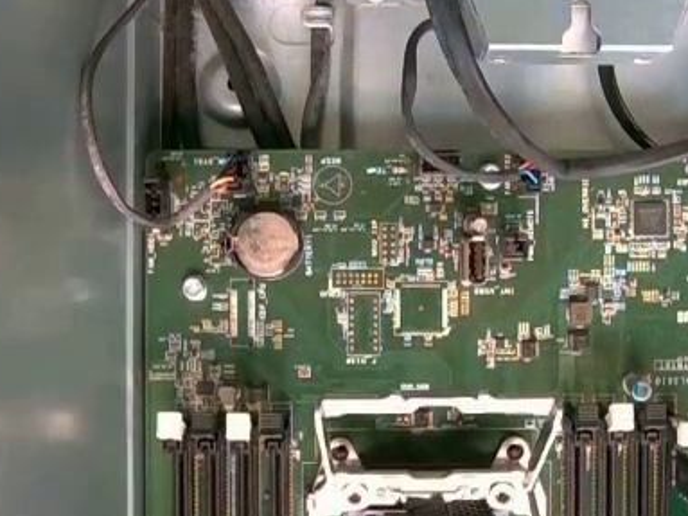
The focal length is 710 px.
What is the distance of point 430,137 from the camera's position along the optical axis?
240 mm

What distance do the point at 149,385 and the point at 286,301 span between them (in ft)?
0.17

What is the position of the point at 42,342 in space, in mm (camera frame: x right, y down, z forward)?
(-71, 20, 175)

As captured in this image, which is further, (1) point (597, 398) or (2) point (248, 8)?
(2) point (248, 8)

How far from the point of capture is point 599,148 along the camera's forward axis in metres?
0.23

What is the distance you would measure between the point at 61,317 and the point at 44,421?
0.085ft

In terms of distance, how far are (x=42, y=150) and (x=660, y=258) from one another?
0.18 meters

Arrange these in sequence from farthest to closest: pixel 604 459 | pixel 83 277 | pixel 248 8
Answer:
pixel 248 8 → pixel 604 459 → pixel 83 277

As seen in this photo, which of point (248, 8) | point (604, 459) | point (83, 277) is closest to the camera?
point (83, 277)

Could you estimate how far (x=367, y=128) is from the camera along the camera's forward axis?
24.3 centimetres

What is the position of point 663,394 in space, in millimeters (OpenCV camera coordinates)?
(103, 44, 222)

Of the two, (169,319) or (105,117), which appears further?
(169,319)

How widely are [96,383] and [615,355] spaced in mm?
157

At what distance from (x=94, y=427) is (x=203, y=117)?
10.8 cm

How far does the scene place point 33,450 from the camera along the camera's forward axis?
17.0 centimetres

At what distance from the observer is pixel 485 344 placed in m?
0.23

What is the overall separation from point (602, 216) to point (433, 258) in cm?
5.6

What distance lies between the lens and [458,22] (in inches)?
6.07

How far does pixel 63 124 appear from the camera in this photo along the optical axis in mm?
186

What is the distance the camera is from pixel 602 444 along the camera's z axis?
217mm

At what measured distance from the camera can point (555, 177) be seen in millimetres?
208

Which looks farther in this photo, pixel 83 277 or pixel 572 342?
pixel 572 342

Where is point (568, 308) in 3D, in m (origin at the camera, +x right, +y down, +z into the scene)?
(0.072, 0.016, 0.223)
